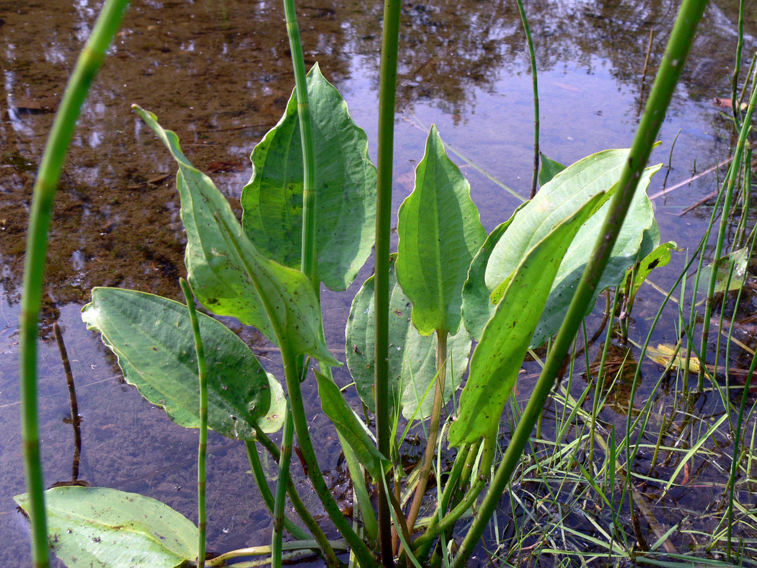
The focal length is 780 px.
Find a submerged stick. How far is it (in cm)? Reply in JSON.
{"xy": [72, 402], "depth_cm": 57.8}
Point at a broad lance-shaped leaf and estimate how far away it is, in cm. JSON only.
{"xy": [240, 264], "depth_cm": 37.6}
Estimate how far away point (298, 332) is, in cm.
37.3
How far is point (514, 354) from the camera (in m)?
0.384
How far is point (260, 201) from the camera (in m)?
0.462
